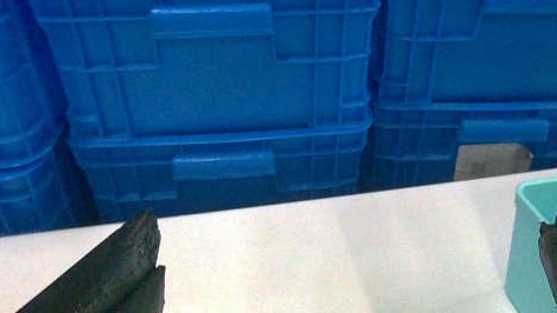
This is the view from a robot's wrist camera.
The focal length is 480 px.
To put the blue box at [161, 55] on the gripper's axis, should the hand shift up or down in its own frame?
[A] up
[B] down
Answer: [B] down
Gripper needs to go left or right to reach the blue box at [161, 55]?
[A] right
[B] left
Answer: [B] left
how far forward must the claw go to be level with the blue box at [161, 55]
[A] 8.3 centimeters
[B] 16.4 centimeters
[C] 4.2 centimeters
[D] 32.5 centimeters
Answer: [D] 32.5 centimeters
